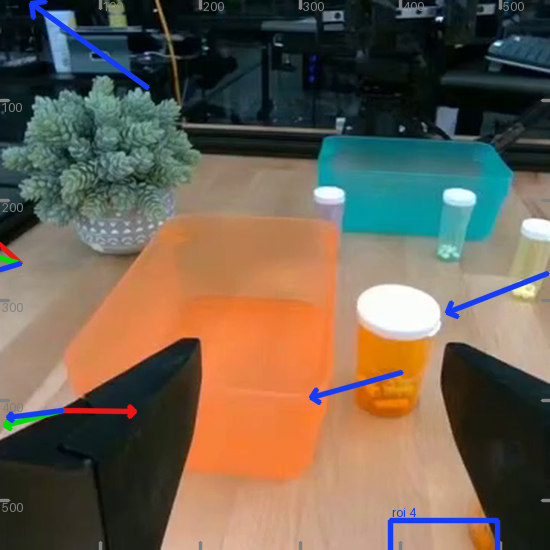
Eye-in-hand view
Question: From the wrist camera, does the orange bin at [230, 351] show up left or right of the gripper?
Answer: left

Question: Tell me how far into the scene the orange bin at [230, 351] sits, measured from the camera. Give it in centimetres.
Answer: about 33.9 cm

